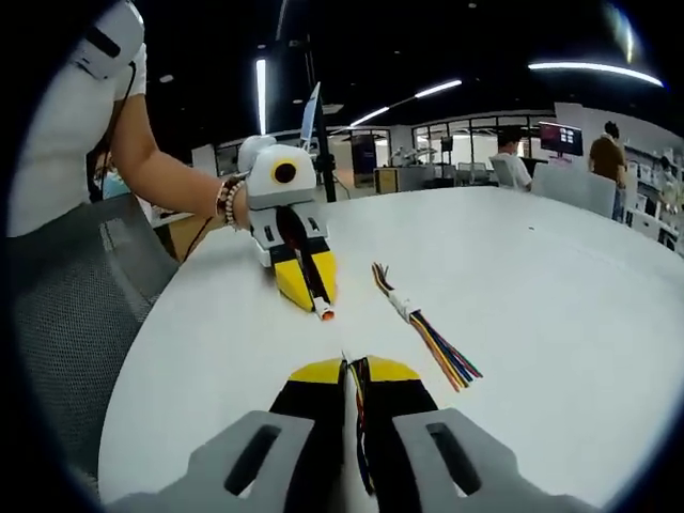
Comparing the point at (296, 290) and the point at (431, 249), the more distant object is the point at (431, 249).
Comparing the point at (523, 153) and the point at (429, 267), the more distant object is the point at (523, 153).
The distance from the camera to the point at (231, 339) is 15.2cm.
Looking through the camera, the point at (220, 338) is about 15.2cm away.
Looking through the camera, the point at (174, 345) is about 14.0cm away.
distance from the point at (431, 249) to the point at (174, 345) is roughly 29.7cm
